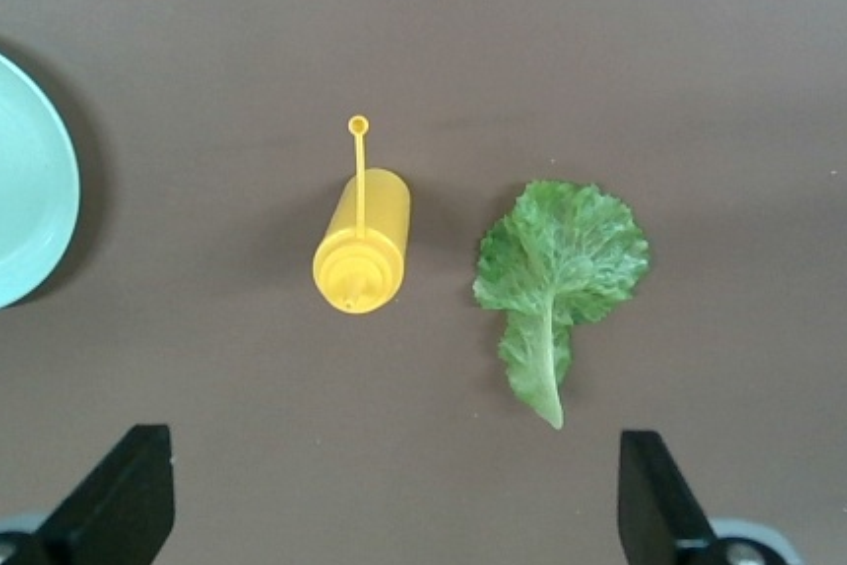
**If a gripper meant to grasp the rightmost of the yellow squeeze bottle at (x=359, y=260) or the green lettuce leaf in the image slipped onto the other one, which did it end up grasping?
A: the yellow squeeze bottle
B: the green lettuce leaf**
A

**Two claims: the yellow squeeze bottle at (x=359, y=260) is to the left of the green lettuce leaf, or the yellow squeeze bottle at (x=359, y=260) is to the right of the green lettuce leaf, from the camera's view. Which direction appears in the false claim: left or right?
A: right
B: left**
A

